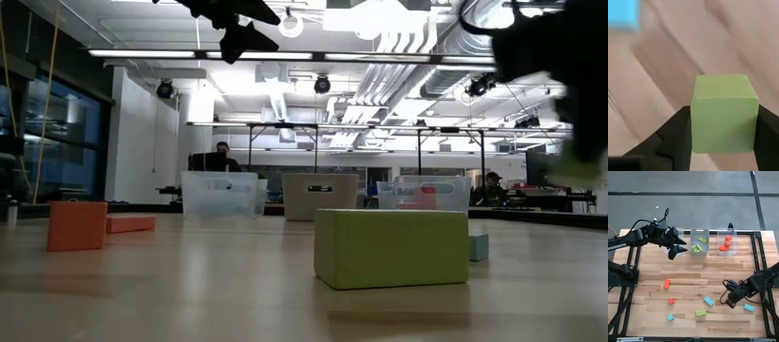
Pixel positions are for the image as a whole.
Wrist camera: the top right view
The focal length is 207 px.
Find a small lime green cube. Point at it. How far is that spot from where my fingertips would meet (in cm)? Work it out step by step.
Where the fingertips would meet: pixel (720, 113), depth ≈ 10.9 cm
Small lime green cube: pixel (723, 113), depth ≈ 9.1 cm
Ahead = object depth - fingertip depth = 9.1 - 10.9 = -1.8 cm
Right of the fingertips ≈ 0.0 cm
Down from the fingertips ≈ -0.3 cm
Straight-line distance = √(ahead² + right² + down²) = √((-1.8)² + 0.0² + (-0.3)²) = 1.8 cm
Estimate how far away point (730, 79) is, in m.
0.113
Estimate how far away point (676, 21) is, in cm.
17.4
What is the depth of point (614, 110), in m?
0.198
